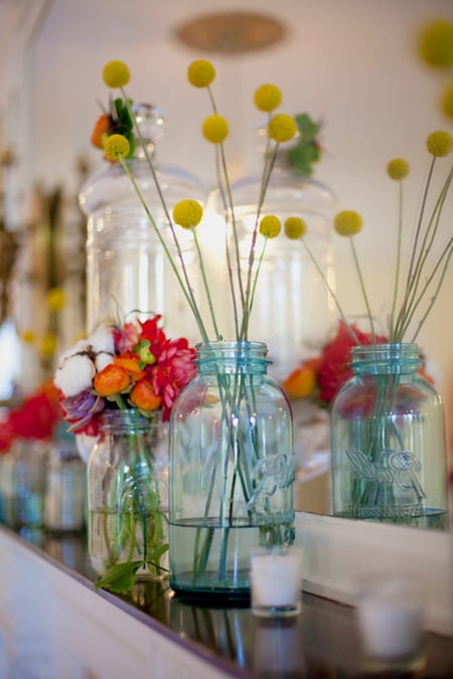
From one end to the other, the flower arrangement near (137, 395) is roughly twenty-five centimetres.
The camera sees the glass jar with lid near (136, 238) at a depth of one hundred forty-nine centimetres.
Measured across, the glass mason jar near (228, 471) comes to ten centimetres.
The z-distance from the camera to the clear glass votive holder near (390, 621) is ninety-five centimetres.
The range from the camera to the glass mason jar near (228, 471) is one hundred thirteen centimetres.
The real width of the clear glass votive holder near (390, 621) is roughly five centimetres.
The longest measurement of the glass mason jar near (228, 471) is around twenty-two centimetres.
